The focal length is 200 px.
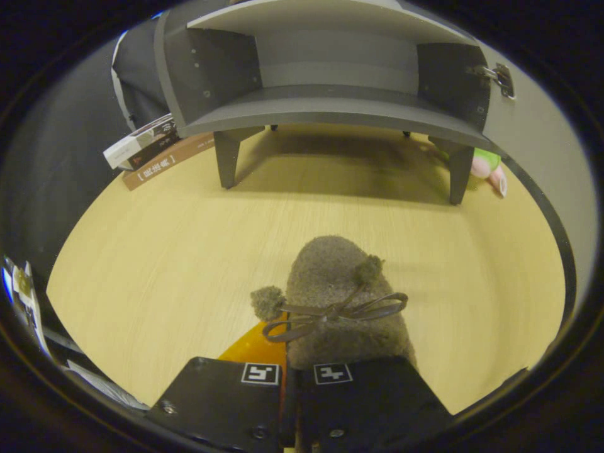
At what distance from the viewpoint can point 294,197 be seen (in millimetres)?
265

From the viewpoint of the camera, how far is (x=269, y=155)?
1.149ft

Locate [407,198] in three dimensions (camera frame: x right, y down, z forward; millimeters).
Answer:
(148, -45, 254)

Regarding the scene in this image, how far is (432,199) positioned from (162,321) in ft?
1.241

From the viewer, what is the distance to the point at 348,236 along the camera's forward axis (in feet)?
0.701

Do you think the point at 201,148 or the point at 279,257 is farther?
the point at 201,148

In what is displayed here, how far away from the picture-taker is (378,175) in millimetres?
292

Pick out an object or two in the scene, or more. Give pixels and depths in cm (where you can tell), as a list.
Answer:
- shoe cabinet [326,104]: 19.9 cm
- grey-brown fuzzy shoe [335,296]
- wooden floor [150,251]: 20.9 cm

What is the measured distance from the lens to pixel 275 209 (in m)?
0.251

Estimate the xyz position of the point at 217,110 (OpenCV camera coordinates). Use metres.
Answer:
(-0.118, -0.191, 0.223)

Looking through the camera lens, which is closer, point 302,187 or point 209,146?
point 302,187

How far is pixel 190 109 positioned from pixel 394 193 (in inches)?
11.95

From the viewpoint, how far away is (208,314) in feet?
0.498

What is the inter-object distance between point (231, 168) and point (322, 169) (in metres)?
0.140

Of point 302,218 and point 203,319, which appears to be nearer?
point 203,319

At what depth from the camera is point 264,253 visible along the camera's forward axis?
20.4cm

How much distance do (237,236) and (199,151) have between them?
0.325m

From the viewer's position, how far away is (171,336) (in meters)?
0.128
